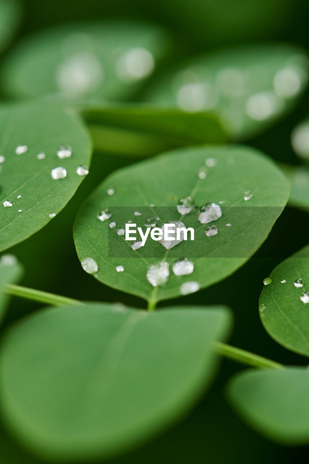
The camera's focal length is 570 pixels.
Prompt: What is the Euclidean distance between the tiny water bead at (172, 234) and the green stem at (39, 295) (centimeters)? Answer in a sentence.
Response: The estimated distance from the green stem at (39, 295) to the tiny water bead at (172, 234) is 1.6cm.

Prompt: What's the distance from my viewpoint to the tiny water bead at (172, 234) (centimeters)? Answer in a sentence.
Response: The camera is separated from the tiny water bead at (172, 234) by 6.4cm.

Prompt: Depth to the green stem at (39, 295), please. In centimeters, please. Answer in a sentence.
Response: Looking through the camera, the green stem at (39, 295) is about 6.0cm away.

